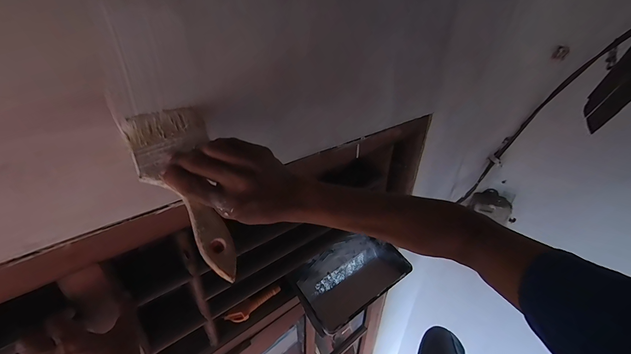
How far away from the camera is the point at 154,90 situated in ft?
0.95

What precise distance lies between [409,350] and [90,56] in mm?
2045

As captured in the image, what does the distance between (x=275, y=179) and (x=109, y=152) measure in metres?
0.17

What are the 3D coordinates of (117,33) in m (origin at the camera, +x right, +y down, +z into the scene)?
(-0.175, -0.127, 0.254)

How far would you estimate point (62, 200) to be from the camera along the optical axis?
0.926ft

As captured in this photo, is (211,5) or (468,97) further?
(468,97)

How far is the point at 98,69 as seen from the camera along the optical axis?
10.16 inches

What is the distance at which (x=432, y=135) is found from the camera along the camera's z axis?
102.7cm

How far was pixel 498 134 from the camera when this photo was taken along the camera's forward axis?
904mm

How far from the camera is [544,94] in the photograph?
0.74 m

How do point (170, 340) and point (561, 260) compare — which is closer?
point (561, 260)

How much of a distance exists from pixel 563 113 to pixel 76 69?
105.1 centimetres

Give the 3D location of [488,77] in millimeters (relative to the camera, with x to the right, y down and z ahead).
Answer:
(456, -262, 752)

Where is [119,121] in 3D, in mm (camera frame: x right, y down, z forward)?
(-192, -55, 282)

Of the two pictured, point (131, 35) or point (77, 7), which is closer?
point (77, 7)

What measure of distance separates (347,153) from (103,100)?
38.5 cm

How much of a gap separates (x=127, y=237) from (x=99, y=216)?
1.71 inches

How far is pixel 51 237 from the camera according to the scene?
29.2 centimetres

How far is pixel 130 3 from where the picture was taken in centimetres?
25.1

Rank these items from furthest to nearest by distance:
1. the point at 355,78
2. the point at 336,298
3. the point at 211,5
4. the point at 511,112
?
the point at 336,298 → the point at 511,112 → the point at 355,78 → the point at 211,5

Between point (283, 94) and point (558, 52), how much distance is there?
2.638ft

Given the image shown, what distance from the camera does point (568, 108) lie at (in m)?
0.77

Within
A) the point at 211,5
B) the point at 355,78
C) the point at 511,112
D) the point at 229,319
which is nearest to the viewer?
the point at 211,5
